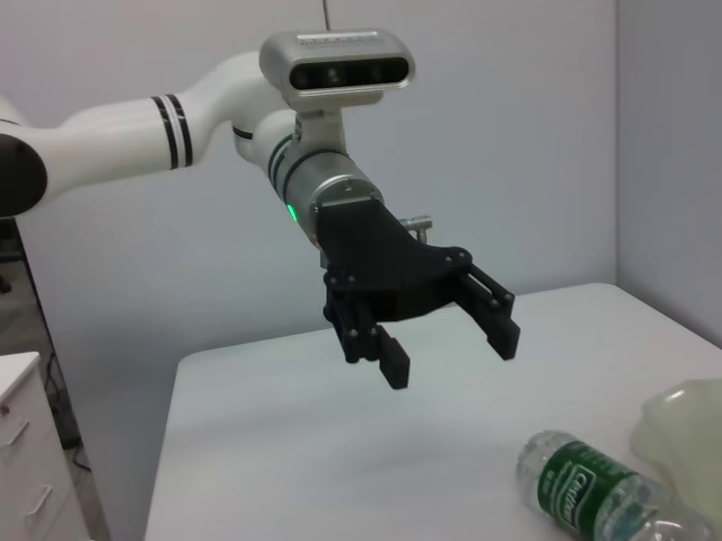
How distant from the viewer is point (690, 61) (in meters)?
0.741

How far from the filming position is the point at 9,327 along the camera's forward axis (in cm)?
267.7

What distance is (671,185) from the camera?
0.817 m

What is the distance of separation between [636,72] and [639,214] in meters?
0.180

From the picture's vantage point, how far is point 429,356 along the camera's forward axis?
31.87 inches

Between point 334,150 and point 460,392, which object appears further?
point 460,392

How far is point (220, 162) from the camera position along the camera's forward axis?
0.863 meters

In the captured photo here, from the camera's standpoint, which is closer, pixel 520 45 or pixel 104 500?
pixel 520 45

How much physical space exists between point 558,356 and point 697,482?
25.5 centimetres

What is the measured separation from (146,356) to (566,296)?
1.889ft

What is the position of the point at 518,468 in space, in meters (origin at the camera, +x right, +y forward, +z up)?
(0.115, 0.528, -0.151)

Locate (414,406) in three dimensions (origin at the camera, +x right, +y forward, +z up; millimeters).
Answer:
(47, 707, -139)

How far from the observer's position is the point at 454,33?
0.854m

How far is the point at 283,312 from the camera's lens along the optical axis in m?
0.938

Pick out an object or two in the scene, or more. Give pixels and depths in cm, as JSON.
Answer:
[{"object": "bottle", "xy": [598, 490], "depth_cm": 46.6}]

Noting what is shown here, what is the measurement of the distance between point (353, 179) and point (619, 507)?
0.278 metres

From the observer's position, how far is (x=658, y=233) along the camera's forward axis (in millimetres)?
865
